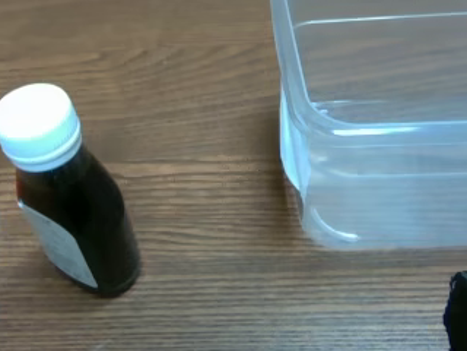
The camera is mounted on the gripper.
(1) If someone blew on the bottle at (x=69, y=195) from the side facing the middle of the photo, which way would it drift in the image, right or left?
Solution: Left.
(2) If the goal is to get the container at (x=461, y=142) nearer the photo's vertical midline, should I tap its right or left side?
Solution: Right.
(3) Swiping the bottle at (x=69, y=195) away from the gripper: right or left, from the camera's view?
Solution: Left.
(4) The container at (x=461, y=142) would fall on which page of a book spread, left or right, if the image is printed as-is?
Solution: Right.
